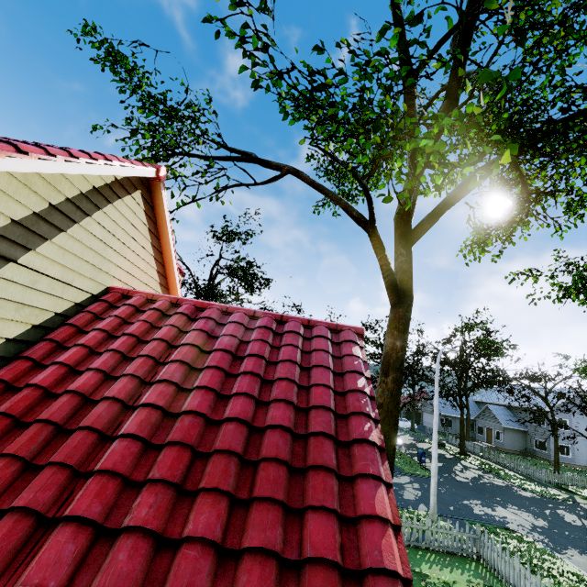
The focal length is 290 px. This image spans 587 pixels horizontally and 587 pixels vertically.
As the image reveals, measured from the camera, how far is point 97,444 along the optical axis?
3305 mm

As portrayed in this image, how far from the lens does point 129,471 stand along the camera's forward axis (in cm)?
307

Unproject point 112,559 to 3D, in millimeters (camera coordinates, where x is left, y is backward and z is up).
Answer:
(1506, -2439, -2207)

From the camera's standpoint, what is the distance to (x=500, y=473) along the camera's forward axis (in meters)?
26.6

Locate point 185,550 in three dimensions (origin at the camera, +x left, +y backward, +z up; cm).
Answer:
(94, -256, -224)

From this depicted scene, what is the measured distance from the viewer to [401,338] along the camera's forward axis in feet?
37.7

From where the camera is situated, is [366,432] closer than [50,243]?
Yes

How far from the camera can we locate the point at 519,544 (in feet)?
43.4

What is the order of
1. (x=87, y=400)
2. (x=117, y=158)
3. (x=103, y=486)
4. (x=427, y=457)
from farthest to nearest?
(x=427, y=457) → (x=117, y=158) → (x=87, y=400) → (x=103, y=486)

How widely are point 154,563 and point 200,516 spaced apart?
1.48 ft

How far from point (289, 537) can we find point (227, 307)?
13.2 feet

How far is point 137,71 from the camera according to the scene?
13.8 metres

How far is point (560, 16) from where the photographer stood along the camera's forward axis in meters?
8.58

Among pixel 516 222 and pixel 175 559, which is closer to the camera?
pixel 175 559

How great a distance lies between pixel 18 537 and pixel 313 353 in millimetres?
3907

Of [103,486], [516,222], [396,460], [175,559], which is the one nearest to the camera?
[175,559]

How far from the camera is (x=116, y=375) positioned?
13.7 feet

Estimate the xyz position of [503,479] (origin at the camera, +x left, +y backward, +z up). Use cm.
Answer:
(-1813, -2528, -1600)

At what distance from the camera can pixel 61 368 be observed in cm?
408

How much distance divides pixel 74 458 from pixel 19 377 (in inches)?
66.9

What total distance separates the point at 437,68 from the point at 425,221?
22.3ft

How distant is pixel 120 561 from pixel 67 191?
16.1ft

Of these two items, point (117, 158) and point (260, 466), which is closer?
point (260, 466)
